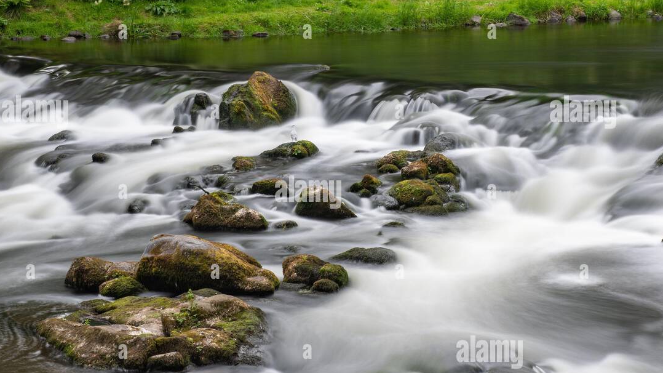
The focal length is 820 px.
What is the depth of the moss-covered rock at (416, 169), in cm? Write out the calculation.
Opposite edges: (401, 170), (428, 170)
Real span ≈ 35.7 cm
Span in pixels = 428 - 401 = 27 px
Depth = focal length * real span / span in pixels = 820 * 35.7 / 27 = 1084.2 cm
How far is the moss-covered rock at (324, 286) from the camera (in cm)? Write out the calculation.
Opposite edges: (311, 285), (339, 288)
Real span ≈ 24.8 cm
Span in pixels = sqrt((339 - 311)^2 + (288 - 285)^2) = 28 px
Depth = focal length * real span / span in pixels = 820 * 24.8 / 28 = 726.3 cm
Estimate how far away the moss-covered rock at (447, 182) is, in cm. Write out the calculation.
Opposite edges: (432, 176), (460, 189)
Real span ≈ 39.9 cm
Span in pixels = sqrt((460 - 432)^2 + (189 - 176)^2) = 31 px
Depth = focal length * real span / span in pixels = 820 * 39.9 / 31 = 1055.4 cm
